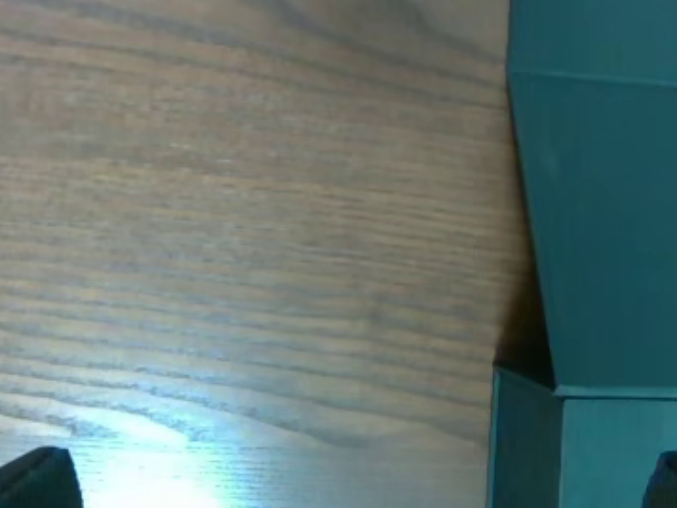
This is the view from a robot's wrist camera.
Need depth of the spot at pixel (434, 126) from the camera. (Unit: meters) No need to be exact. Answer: Along the camera's viewing axis, the spot at pixel (434, 126) is 0.34 m out.
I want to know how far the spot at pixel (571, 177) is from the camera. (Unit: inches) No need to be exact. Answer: Seen from the camera, the spot at pixel (571, 177) lies at a depth of 12 in.
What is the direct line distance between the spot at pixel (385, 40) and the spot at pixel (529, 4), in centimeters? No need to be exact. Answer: In the real scene, the spot at pixel (385, 40) and the spot at pixel (529, 4) are separated by 9 cm, point to point.
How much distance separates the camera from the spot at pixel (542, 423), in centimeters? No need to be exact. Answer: The camera sees the spot at pixel (542, 423) at a depth of 28 cm.
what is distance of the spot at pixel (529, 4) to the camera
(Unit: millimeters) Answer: Seen from the camera, the spot at pixel (529, 4) lies at a depth of 346 mm.
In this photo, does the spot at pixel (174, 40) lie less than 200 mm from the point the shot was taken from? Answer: no
